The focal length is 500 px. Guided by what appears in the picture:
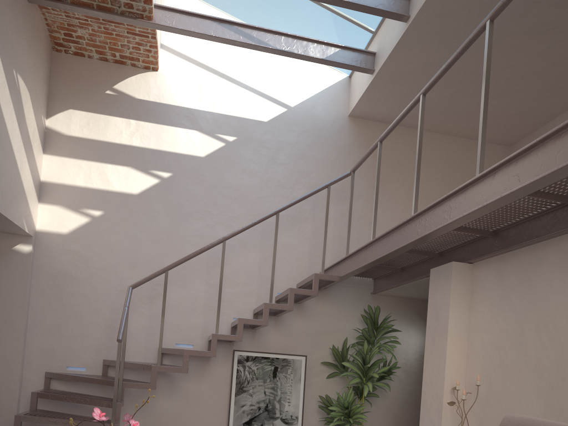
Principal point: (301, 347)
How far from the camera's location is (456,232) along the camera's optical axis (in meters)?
4.03

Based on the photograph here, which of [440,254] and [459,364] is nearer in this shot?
[459,364]

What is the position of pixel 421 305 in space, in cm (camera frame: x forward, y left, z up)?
(661, -159, 54)

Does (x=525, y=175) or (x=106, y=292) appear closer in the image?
(x=525, y=175)

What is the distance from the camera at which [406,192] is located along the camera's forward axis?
259 inches

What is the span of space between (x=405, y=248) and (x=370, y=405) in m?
2.70

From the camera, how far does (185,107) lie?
5974mm

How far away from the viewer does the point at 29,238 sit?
217 inches

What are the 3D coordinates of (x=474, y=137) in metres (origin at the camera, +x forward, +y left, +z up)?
(6.73, -2.32, 2.80)

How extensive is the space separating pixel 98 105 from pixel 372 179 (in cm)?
338

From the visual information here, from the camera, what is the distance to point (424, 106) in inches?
148

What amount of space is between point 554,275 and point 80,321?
4.81 m

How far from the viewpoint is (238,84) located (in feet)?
20.1

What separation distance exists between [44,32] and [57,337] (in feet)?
10.6

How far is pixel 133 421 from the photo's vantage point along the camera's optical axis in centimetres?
205

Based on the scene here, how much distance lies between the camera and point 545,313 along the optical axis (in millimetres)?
3291

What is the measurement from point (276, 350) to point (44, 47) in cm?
414

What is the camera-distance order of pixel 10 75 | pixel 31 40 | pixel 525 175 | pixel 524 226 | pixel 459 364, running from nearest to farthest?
1. pixel 525 175
2. pixel 524 226
3. pixel 459 364
4. pixel 10 75
5. pixel 31 40

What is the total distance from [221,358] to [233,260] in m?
1.18

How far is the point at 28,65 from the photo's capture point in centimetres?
496

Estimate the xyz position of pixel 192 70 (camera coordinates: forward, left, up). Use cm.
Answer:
(600, 129, 330)

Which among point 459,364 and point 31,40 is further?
point 31,40

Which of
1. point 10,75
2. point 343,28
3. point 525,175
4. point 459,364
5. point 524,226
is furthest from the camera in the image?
point 343,28
